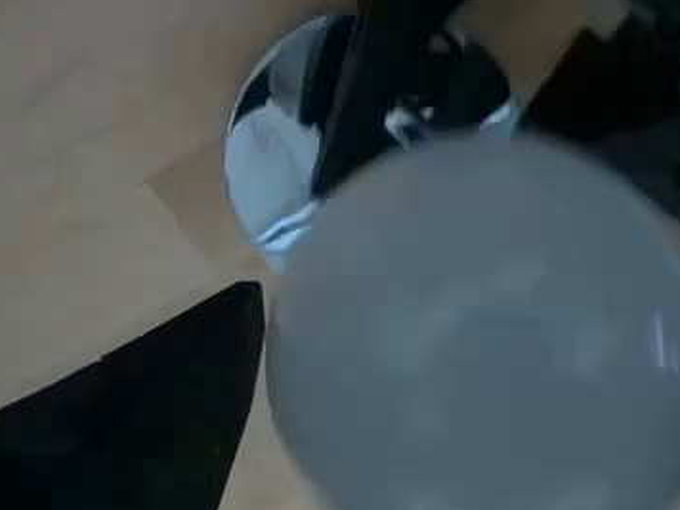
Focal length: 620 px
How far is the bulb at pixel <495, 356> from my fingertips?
The fingertips are 3.1 cm from the bulb at pixel <495, 356>.
